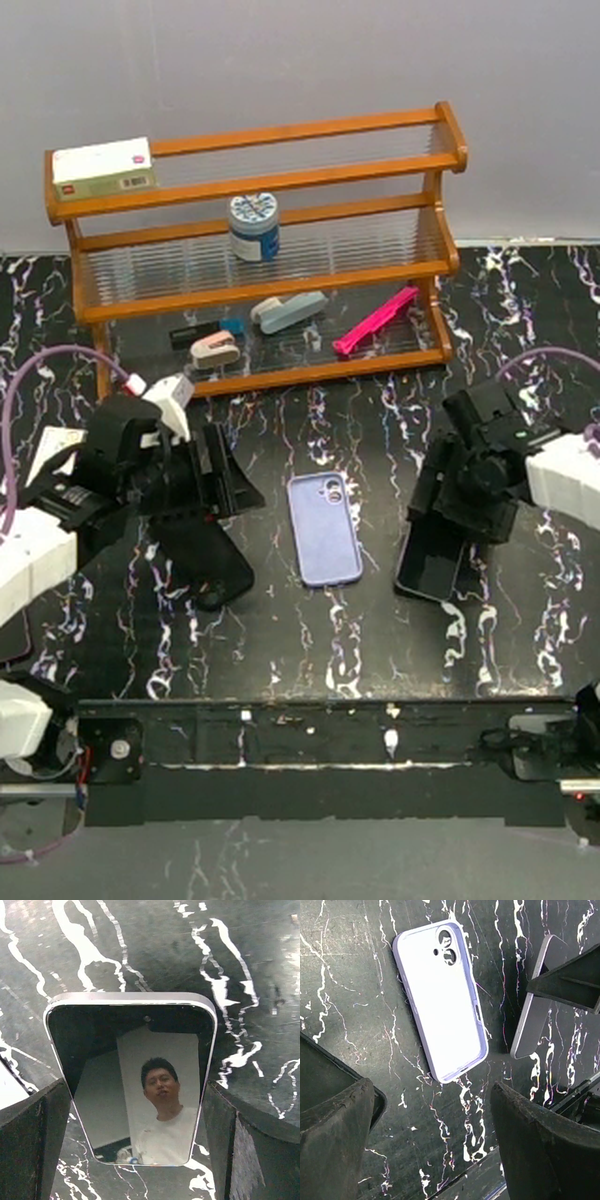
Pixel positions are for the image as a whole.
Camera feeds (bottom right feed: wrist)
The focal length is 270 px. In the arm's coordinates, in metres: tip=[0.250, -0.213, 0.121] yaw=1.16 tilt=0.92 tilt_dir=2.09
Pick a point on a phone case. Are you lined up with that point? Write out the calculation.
Phone case: at (442, 1012)
Where the gripper would land if lowered straight down: (357, 1055)
Error right in the image ≈ 0.091 m
Error up in the image ≈ 0.034 m
Image right, in the arm's axes = (cos(yaw), sin(yaw)) = (cos(1.16), sin(1.16)) = (0.399, 0.917)
Image up, in the arm's axes = (-sin(yaw), cos(yaw)) = (-0.917, 0.399)
Move = error right × image right + error up × image up = 0.091 × (0.399, 0.917) + 0.034 × (-0.917, 0.399) = (0.005, 0.097) m
Target = tip + move = (0.250, -0.213) + (0.005, 0.097) = (0.255, -0.116) m
Length of the move = √(0.005² + 0.097²) = 0.097 m
Lined up (within 0.02 m)? 0.097 ≥ 0.02, so no
